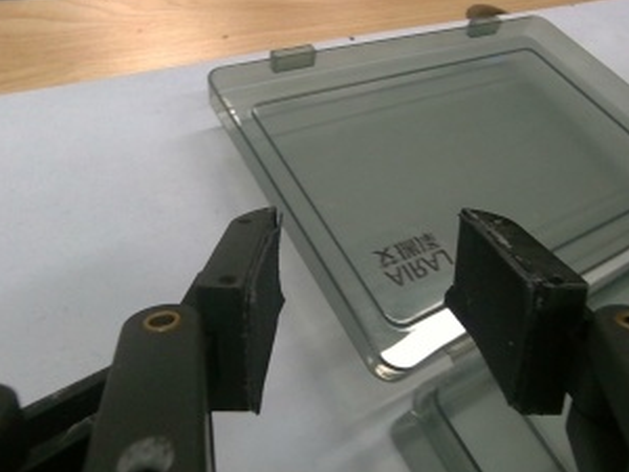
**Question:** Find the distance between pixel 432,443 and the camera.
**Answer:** About 14.4 centimeters.

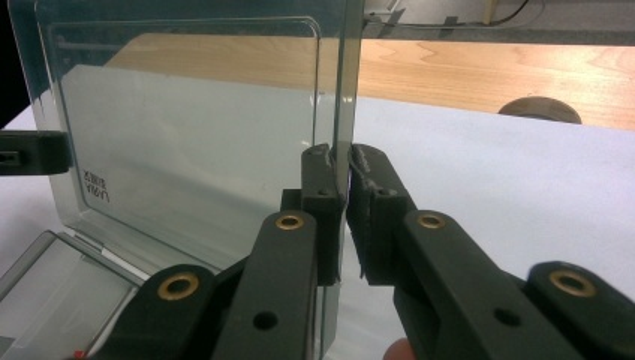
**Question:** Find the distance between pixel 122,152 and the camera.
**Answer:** About 19.2 centimeters.

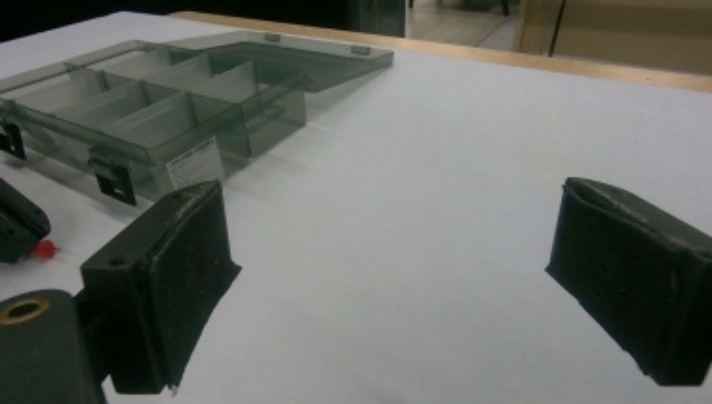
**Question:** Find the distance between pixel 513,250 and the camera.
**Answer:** About 20.0 centimeters.

